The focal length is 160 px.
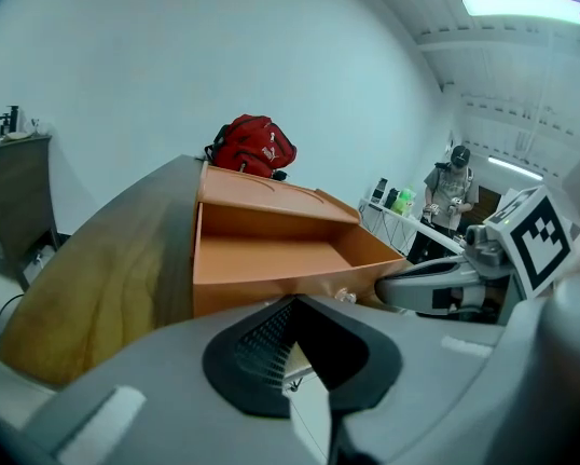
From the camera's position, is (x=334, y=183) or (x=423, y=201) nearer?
(x=334, y=183)

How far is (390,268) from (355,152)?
1320mm

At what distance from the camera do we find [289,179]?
1.081 m

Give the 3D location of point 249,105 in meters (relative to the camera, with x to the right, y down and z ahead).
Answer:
(-0.225, -0.704, 0.735)

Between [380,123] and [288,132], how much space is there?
92.0 cm

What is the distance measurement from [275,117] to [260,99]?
13.4 cm

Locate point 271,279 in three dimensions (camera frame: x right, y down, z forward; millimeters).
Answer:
(-13, 32, 108)

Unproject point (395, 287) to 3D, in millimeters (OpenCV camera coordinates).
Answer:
(108, 58, 149)

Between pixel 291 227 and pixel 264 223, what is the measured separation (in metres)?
0.043

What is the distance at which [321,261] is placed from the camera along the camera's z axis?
235 mm

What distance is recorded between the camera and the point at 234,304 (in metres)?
0.104

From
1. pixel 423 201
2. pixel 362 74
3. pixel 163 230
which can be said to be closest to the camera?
pixel 163 230

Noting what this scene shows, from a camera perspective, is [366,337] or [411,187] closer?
[366,337]

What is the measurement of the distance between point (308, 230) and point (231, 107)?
2.881ft

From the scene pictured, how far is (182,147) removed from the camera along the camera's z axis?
705 mm

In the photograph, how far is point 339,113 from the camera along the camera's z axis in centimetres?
97.2

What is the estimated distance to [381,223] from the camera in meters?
1.606

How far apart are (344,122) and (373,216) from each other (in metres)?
0.925

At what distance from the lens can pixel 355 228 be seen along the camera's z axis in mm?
263

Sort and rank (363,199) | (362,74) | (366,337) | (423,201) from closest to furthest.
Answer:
(366,337) → (362,74) → (363,199) → (423,201)

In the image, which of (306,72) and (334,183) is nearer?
(306,72)

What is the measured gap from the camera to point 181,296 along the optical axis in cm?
12.4

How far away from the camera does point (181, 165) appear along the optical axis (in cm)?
50.7
